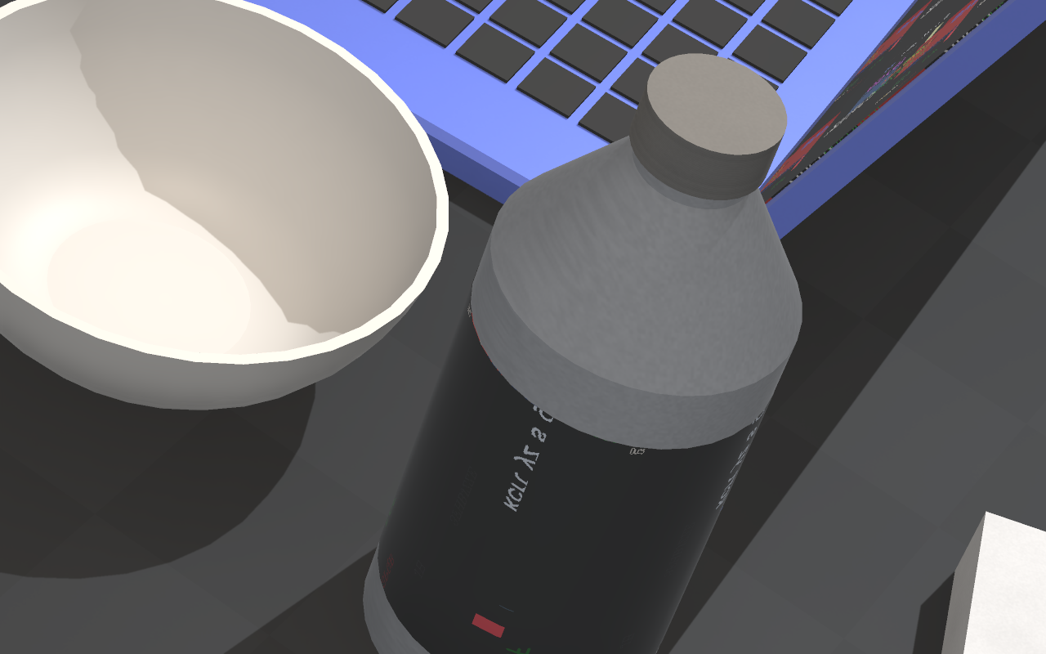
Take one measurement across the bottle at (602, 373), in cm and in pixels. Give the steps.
Real size ~ 6.8 cm
Edges: (459, 321), (757, 430)
Size in pixels = sqrt((757 - 459)**2 + (430 - 321)**2) = 317 px
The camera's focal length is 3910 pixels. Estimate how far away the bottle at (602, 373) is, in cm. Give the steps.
Depth = focal length * real size / size in pixels = 3910 * 6.8 / 317 = 83.9 cm
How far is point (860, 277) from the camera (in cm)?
103.2
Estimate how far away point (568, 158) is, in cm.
101.5
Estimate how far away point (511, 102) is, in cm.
102.5
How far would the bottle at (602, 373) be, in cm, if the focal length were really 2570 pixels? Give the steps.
Depth = focal length * real size / size in pixels = 2570 * 6.8 / 317 = 55.1 cm
